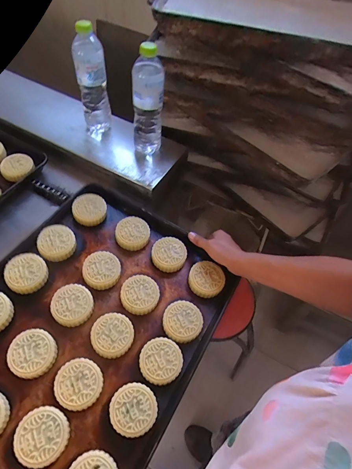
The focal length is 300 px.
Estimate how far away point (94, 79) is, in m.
0.641
